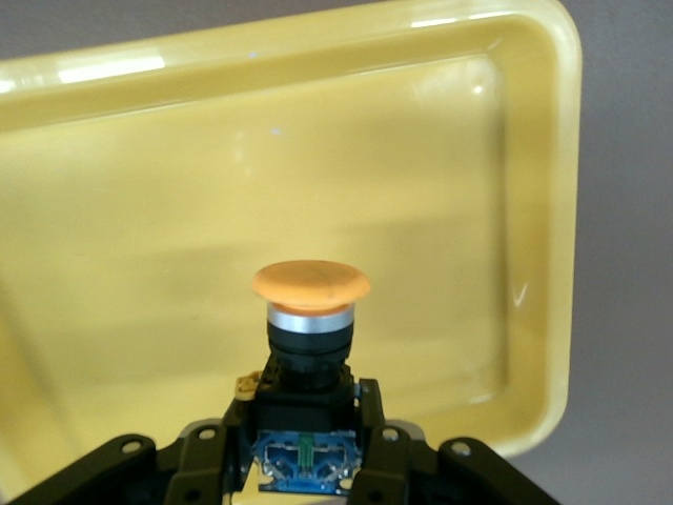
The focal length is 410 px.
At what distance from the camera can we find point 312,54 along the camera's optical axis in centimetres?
17.7

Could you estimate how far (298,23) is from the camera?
17.1cm

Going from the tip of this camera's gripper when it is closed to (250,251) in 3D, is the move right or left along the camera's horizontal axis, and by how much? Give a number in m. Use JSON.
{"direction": "left", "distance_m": 0.038}

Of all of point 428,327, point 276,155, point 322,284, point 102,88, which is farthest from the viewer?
point 428,327

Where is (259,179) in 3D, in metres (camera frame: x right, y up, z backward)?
(-0.042, 0.039, -0.211)

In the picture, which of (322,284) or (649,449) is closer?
(322,284)

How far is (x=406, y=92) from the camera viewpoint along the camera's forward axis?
0.678 feet

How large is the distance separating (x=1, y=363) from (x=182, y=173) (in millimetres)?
142

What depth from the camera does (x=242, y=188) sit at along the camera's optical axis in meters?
0.212

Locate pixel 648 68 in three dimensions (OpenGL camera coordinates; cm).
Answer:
(16.7, 10.0, -21.8)

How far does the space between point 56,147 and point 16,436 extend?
0.158 metres

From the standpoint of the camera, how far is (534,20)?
18.0 cm

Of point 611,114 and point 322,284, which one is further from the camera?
point 611,114

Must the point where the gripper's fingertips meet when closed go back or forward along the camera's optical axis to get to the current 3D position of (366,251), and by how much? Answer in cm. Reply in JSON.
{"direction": "forward", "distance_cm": 6.8}

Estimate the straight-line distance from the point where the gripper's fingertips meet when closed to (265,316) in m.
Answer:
0.082

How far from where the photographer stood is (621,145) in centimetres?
23.0

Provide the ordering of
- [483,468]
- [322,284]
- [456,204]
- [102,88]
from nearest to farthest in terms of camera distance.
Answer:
[483,468]
[322,284]
[102,88]
[456,204]

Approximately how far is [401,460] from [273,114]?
0.164m

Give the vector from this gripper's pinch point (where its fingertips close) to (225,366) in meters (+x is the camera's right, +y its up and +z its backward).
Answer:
(-0.057, -0.008, -0.079)

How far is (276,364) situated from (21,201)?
159 millimetres

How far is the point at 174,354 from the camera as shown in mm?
236

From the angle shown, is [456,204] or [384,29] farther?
[456,204]

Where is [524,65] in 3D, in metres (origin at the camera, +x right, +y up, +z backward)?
(0.091, 0.092, -0.198)

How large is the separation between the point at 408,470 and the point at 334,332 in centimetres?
4.4

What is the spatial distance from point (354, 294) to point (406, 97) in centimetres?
12.5

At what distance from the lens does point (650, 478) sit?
32.2cm

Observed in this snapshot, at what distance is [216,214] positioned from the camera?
21.4cm
